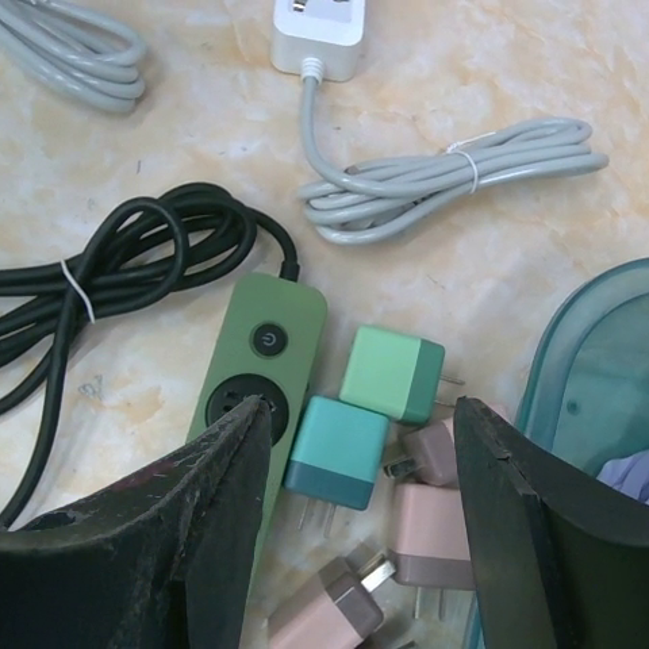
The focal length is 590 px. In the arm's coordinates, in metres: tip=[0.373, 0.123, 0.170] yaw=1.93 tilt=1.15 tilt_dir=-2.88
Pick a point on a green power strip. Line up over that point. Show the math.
Green power strip: pixel (268, 345)
Where the gripper would land: (314, 444)
Offset right in the image ~ -0.023 m
Offset up in the image ~ 0.044 m
Image right, in the arm's axes = (cos(yaw), sin(yaw)) = (cos(1.93), sin(1.93)) = (-0.352, 0.936)
Image up, in the arm's axes = (-sin(yaw), cos(yaw)) = (-0.936, -0.352)
Move = offset right * image right + offset up * image up = -0.023 * (-0.352, 0.936) + 0.044 * (-0.936, -0.352) = (-0.033, -0.037) m
Target = tip + move = (0.373, 0.123) + (-0.033, -0.037) = (0.340, 0.086) m
Length of the move = sqrt((-0.033)**2 + (-0.037)**2) = 0.050 m
Lined up before the move (within 0.02 m)? 0.050 >= 0.02, so no
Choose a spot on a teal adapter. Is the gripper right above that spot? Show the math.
Teal adapter: pixel (344, 431)
Where the gripper would land: (314, 444)
Offset right in the image ~ 0.014 m
Offset up in the image ~ 0.005 m
Image right, in the arm's axes = (cos(yaw), sin(yaw)) = (cos(1.93), sin(1.93)) = (-0.352, 0.936)
Image up, in the arm's axes = (-sin(yaw), cos(yaw)) = (-0.936, -0.352)
Move = offset right * image right + offset up * image up = 0.014 * (-0.352, 0.936) + 0.005 * (-0.936, -0.352) = (-0.010, 0.011) m
Target = tip + move = (0.373, 0.123) + (-0.010, 0.011) = (0.363, 0.134) m
Length of the move = sqrt((-0.010)**2 + 0.011**2) = 0.015 m
Lined up (within 0.02 m)? 0.015 < 0.02, so yes
